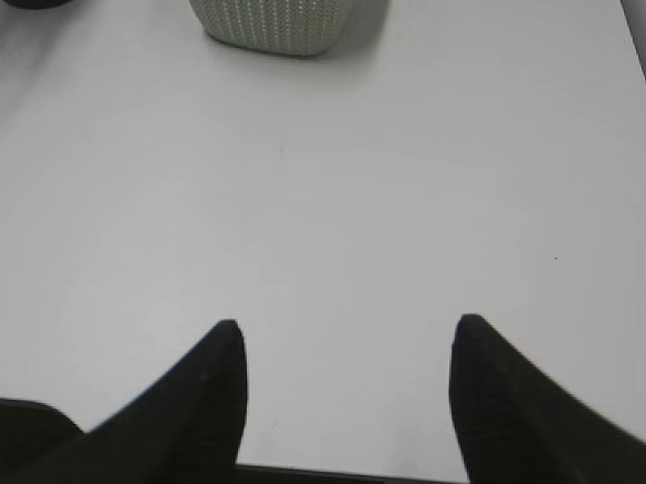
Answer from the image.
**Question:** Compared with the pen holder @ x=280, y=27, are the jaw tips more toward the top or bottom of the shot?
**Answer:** bottom

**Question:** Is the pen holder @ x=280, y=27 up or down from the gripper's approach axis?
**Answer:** up

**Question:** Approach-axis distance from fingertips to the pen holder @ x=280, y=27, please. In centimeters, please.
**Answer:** 38.1

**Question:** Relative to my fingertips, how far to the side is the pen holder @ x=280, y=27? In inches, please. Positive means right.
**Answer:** -2.0

